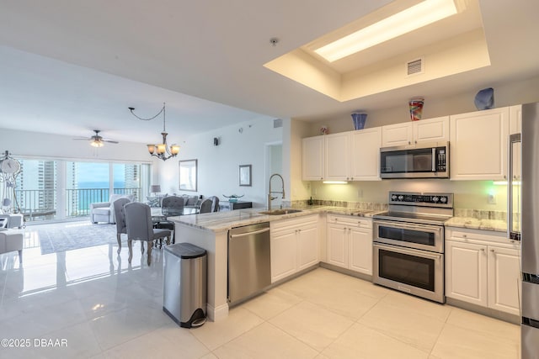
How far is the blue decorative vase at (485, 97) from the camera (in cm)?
272.7
